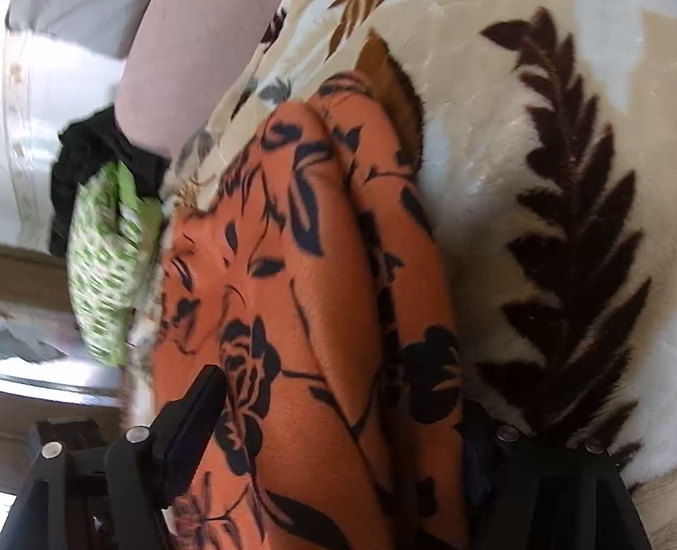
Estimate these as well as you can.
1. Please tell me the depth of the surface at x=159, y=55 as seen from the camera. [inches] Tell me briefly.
The depth is 12.2 inches.
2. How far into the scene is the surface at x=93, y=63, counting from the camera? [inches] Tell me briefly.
18.3 inches.
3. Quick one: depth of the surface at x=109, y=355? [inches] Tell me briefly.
The surface at x=109, y=355 sits about 25.7 inches away.
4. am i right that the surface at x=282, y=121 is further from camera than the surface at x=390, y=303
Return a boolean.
True
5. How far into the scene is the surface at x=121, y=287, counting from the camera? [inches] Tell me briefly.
I'd estimate 20.0 inches.
